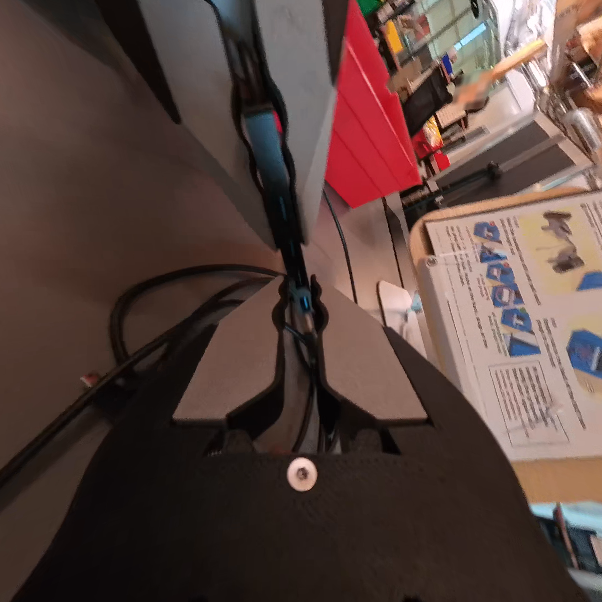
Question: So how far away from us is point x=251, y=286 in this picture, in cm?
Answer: about 19.7 centimeters

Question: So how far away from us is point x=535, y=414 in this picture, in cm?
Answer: about 26.7 centimeters

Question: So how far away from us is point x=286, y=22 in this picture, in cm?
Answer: about 9.3 centimeters

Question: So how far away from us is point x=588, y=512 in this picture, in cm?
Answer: about 415.8 centimeters

